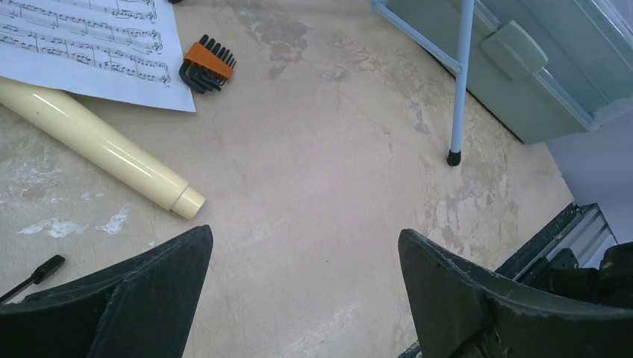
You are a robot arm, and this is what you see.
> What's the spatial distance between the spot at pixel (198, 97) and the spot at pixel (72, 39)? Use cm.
~11.5 centimetres
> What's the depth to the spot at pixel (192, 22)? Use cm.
~37.1 centimetres
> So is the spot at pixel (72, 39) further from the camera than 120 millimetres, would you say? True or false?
true
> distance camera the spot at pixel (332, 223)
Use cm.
~37.9 centimetres
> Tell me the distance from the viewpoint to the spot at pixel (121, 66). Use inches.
~11.7 inches
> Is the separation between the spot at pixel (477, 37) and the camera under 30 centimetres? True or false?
false
